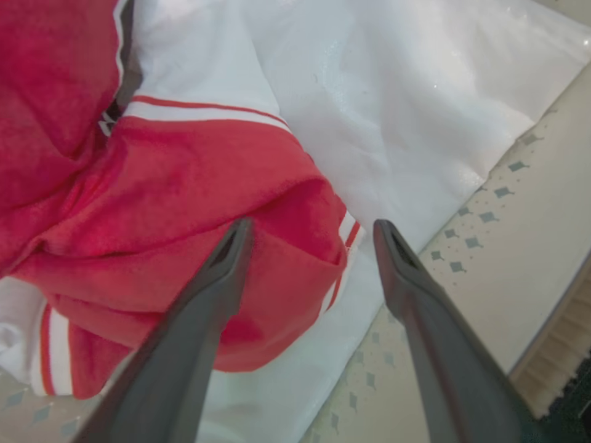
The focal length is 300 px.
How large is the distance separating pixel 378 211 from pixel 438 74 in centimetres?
7.2

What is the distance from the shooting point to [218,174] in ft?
0.377

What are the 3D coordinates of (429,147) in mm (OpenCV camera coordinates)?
(68, -38, 148)

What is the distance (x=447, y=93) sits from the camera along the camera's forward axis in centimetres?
13.6

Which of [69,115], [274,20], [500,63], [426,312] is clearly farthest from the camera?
[274,20]

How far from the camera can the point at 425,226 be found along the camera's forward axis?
15.0cm

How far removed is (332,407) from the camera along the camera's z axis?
14.7cm

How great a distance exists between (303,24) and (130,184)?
119mm

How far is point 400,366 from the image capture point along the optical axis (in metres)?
0.127

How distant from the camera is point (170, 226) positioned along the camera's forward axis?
10.8 cm

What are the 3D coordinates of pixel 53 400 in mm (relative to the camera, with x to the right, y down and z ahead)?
(-108, 80, 133)

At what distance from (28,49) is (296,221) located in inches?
3.82

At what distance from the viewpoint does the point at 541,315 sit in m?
0.088

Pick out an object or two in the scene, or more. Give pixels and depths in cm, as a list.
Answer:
- liner (391,92): 14.5 cm
- clothing (169,184): 11.4 cm

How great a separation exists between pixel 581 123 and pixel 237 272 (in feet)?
0.439

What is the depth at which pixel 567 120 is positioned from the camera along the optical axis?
10.8cm

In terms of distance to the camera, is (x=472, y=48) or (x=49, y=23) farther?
(x=472, y=48)

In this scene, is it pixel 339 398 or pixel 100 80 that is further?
pixel 339 398
